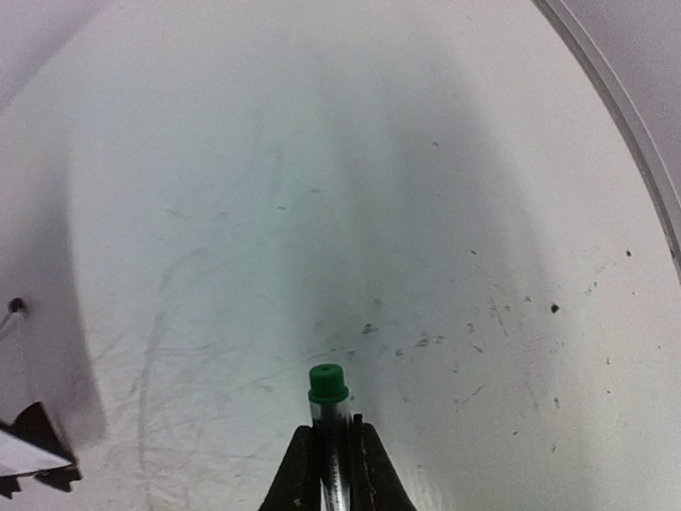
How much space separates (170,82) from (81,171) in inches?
4.18

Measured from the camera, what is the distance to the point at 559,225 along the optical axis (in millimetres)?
144

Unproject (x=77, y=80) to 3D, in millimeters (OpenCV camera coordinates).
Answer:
(-258, -179, 278)

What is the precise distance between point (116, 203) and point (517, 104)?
0.838 feet

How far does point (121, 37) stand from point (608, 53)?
0.384 meters

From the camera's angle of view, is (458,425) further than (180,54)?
No

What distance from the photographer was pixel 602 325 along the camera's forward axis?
131 mm

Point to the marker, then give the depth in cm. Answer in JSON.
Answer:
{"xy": [328, 395], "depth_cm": 8.6}

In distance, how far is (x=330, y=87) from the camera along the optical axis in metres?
0.187

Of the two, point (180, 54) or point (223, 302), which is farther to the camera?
point (180, 54)

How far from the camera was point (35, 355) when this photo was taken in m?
0.239

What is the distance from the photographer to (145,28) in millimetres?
254

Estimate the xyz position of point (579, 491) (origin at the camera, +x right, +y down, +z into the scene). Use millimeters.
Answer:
(117, 110, 121)

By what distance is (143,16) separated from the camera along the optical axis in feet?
0.854

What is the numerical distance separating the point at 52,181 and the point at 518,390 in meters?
0.377

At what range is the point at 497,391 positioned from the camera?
0.466ft

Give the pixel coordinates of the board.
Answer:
(21, 452)

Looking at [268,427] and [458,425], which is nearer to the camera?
[458,425]

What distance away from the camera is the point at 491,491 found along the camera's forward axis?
0.442ft
